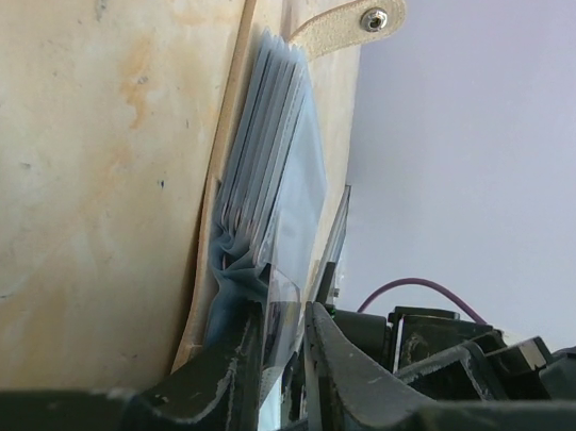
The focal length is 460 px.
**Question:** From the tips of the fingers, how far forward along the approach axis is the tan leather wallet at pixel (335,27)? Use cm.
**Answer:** The tan leather wallet at pixel (335,27): 8.6cm.

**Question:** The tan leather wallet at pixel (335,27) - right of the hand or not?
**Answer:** yes

